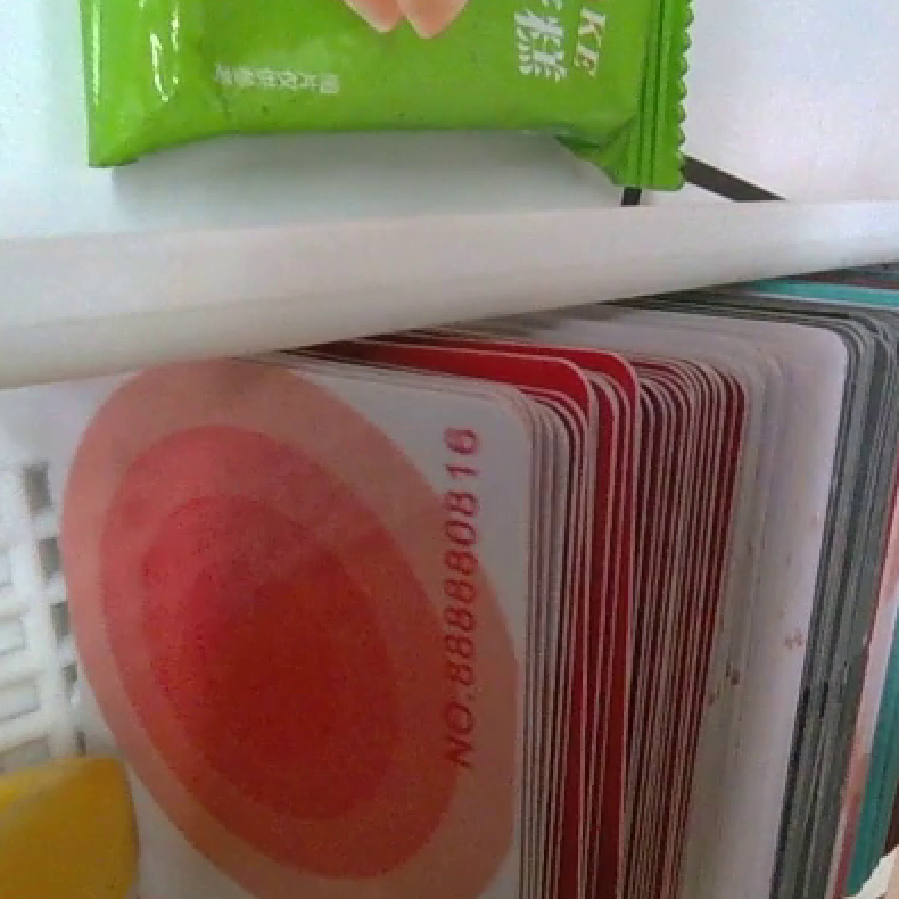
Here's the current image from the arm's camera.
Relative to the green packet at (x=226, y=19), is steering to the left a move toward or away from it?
Toward.

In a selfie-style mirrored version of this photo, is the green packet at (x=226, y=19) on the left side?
No.

